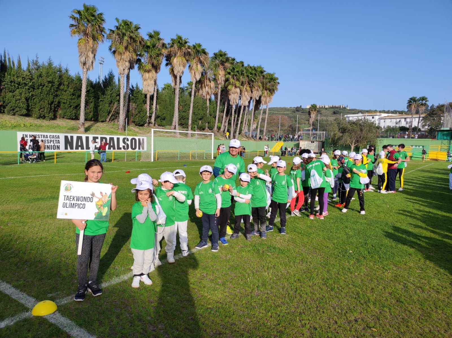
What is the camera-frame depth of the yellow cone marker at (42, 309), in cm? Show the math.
Edge pixels: (31, 312), (56, 305)
Physical size across the line of sight: about 30.9 cm
Size in the image = sqrt((56 - 31)^2 + (312 - 305)^2) = 26 px
Focal length: about 290 px
Distance = focal length * physical size / size in the image = 290 * 30.9 / 26 = 344.7 cm
